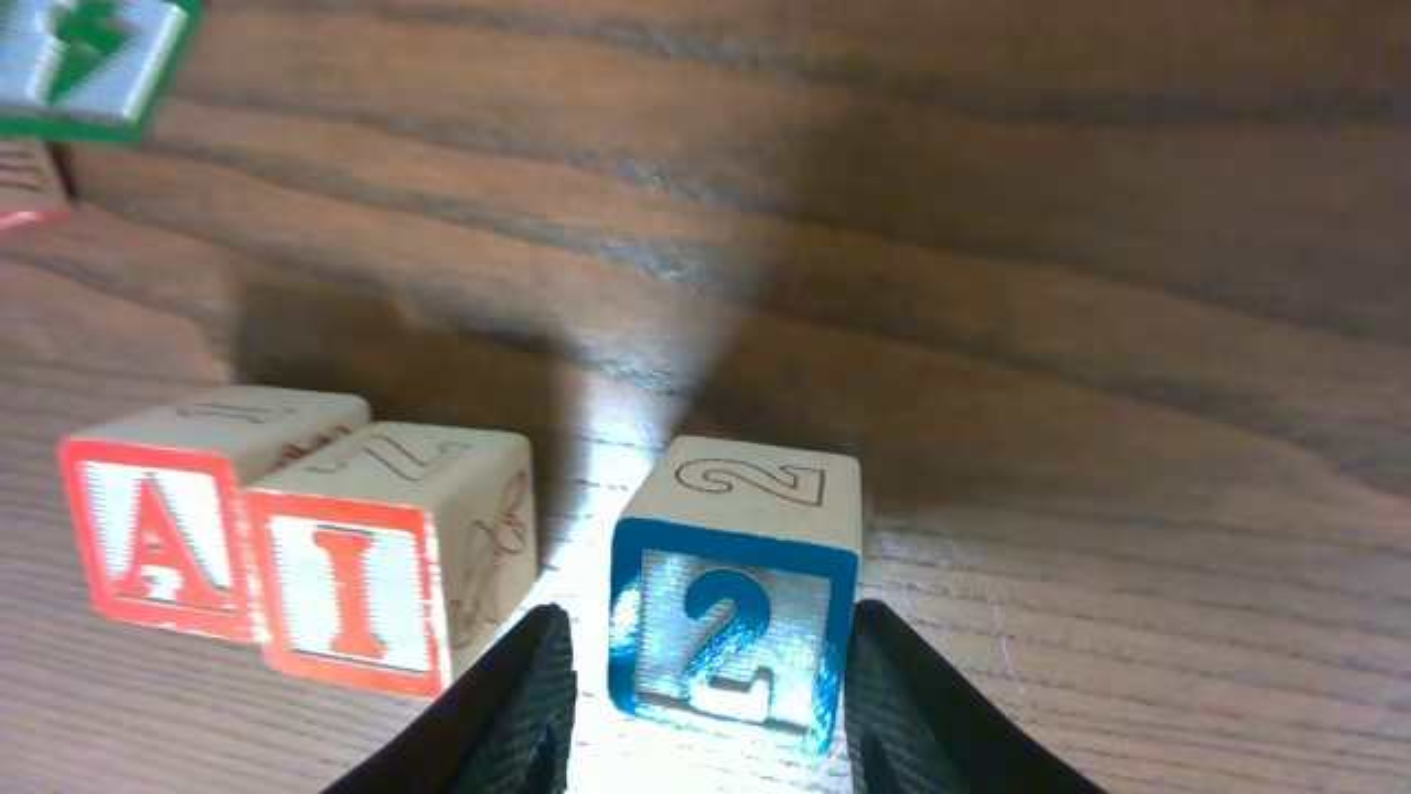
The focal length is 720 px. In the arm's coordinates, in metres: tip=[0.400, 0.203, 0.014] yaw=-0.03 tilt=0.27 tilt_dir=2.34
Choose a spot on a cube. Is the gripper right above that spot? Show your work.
Cube: at (153, 541)
Spot straight below the gripper: (697, 656)
Error right in the image ≈ -0.079 m
Error up in the image ≈ 0.012 m
Image right, in the arm's axes = (cos(yaw), sin(yaw)) = (cos(-0.03), sin(-0.03)) = (1.000, -0.030)
Image up, in the arm's axes = (-sin(yaw), cos(yaw)) = (0.030, 1.000)
Move = error right × image right + error up × image up = -0.079 × (1.000, -0.030) + 0.012 × (0.030, 1.000) = (-0.079, 0.014) m
New position = tip + move = (0.400, 0.203) + (-0.079, 0.014) = (0.321, 0.217) m
Length of the move = √((-0.079)² + 0.014²) = 0.080 m
Lined up (within 0.02 m)? 0.080 ≥ 0.02, so no
